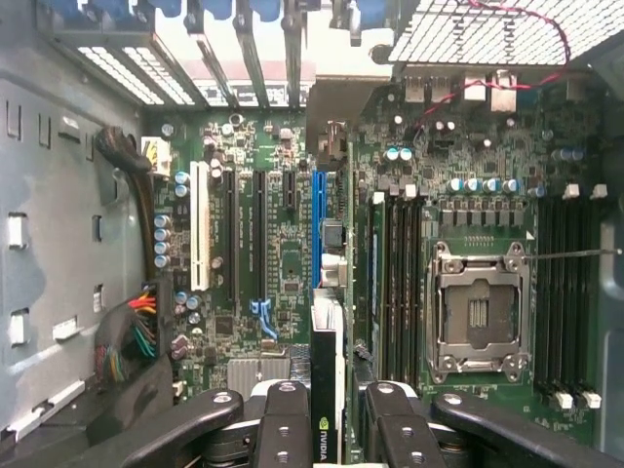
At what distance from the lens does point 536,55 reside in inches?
8.79

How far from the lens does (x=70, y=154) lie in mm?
184

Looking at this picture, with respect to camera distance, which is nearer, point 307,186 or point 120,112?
point 120,112

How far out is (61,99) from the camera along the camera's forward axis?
0.18m

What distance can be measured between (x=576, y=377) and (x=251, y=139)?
0.29 metres

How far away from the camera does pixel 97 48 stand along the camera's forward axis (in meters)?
0.17

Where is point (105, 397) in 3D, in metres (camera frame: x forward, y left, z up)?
(0.182, 0.098, -0.076)

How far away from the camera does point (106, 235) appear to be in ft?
0.72

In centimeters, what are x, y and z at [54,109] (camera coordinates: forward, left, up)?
(17.1, 11.6, 5.8)

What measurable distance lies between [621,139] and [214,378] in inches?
12.77

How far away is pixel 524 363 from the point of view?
277 millimetres

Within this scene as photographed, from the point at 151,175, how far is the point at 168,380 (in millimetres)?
135

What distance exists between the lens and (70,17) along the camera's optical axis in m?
0.15

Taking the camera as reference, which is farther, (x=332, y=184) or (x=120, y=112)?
(x=332, y=184)

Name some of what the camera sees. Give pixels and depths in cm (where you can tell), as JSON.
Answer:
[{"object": "square metal CPU socket", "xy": [481, 312], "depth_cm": 27.6}, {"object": "green motherboard", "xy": [264, 253], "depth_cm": 26.3}, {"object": "gpu", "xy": [326, 376]}]

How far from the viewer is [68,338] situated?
0.596 ft

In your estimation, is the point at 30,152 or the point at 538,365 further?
the point at 538,365

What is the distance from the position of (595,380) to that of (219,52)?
331 mm
